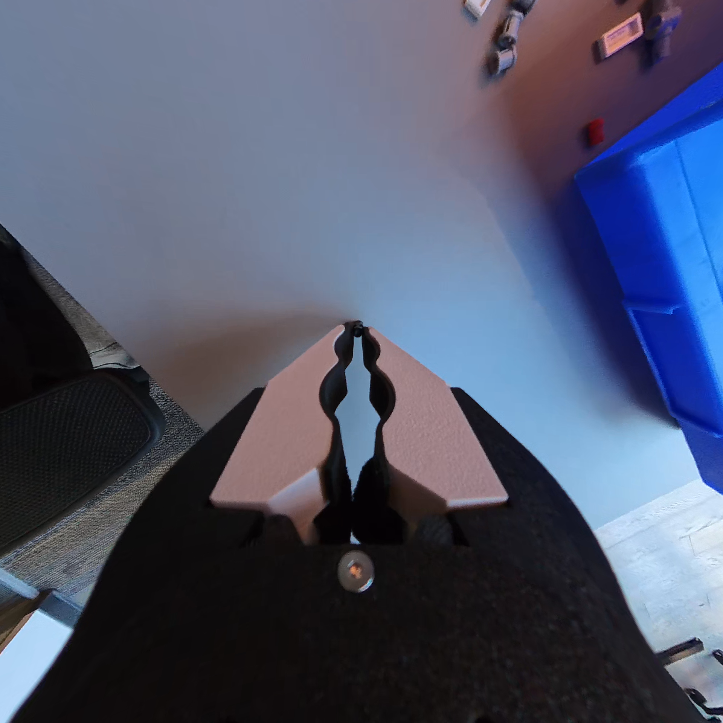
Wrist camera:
Tell me how far into the scene point 579,6 sits, measured from the camera.

12.4 cm

What's the z-distance of point 706,6 from the camera?

12.7 cm

how far point 640,51 from point 229,144

18.1 cm

What is the depth value of point 391,122?

13.2 cm

